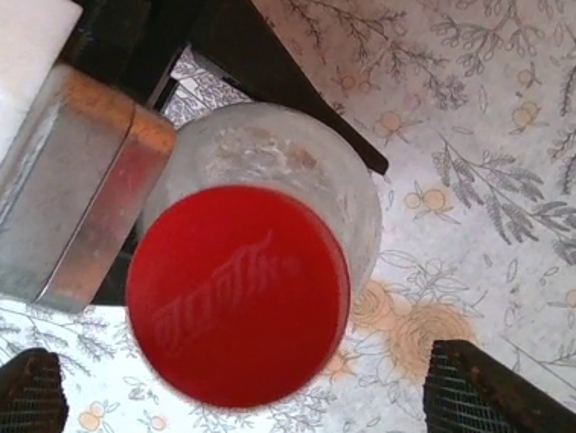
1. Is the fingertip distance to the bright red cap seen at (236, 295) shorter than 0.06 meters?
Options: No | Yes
Yes
